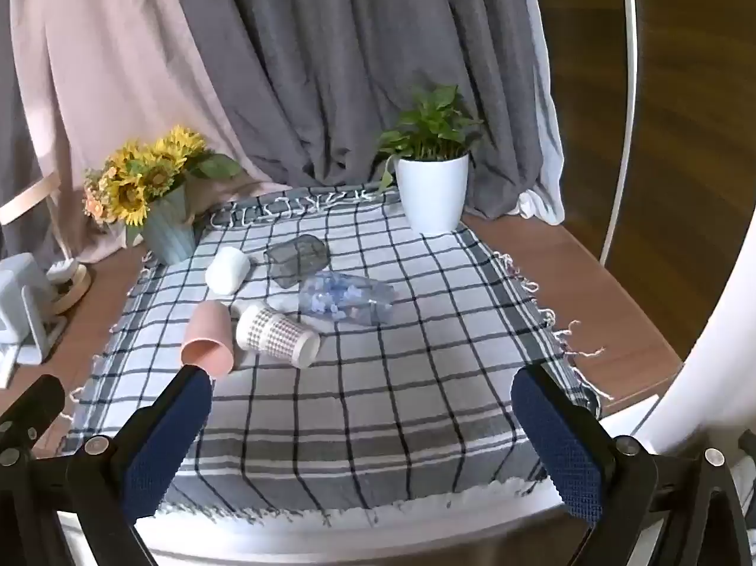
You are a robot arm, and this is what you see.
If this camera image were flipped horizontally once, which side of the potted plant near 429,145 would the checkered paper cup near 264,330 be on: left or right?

right

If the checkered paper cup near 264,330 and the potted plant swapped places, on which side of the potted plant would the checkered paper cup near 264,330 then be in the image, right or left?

right

